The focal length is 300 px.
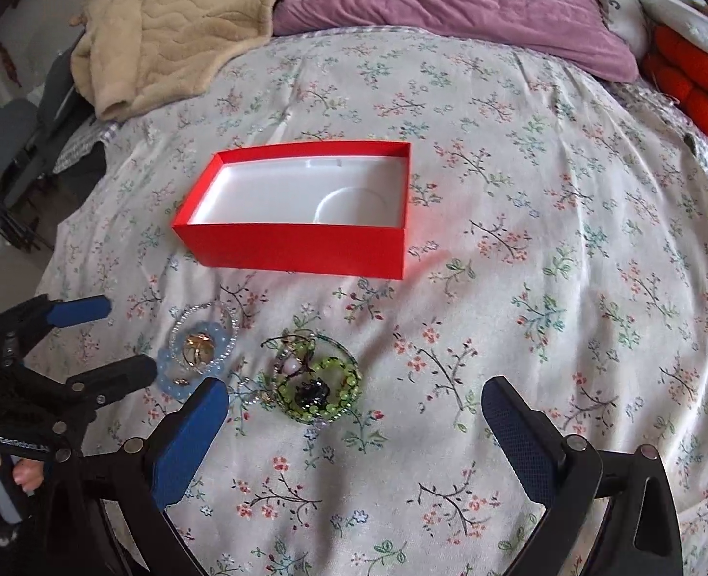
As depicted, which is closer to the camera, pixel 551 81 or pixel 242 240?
pixel 242 240

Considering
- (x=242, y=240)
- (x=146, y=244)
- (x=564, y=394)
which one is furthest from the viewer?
(x=146, y=244)

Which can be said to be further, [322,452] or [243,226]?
[243,226]

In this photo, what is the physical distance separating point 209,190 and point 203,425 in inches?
8.77

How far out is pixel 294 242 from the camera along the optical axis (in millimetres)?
203

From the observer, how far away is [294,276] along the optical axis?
0.769 feet

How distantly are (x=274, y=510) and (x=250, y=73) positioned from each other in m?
0.565

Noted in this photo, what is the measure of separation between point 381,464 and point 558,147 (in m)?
0.355

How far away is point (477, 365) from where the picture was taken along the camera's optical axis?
0.597 feet

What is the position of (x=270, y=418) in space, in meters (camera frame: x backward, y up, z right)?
(-0.188, -0.089, -0.058)

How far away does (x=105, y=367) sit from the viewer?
10.7cm

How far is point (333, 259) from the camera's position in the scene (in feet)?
0.701

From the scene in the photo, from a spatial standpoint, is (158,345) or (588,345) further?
(158,345)

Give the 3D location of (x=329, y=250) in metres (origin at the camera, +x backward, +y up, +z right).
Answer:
(-0.205, 0.025, -0.017)

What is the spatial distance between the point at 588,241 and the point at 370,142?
20.9 cm

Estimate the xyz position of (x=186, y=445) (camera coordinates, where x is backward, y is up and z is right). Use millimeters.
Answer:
(-70, -46, -50)

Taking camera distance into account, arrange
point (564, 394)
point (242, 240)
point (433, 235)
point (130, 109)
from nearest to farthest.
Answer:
1. point (564, 394)
2. point (242, 240)
3. point (433, 235)
4. point (130, 109)

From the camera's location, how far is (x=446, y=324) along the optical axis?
194mm

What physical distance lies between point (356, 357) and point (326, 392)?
31mm

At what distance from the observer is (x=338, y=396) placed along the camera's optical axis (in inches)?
7.34

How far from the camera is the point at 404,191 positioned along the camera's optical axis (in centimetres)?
21.0

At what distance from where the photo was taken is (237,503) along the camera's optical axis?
0.508 ft
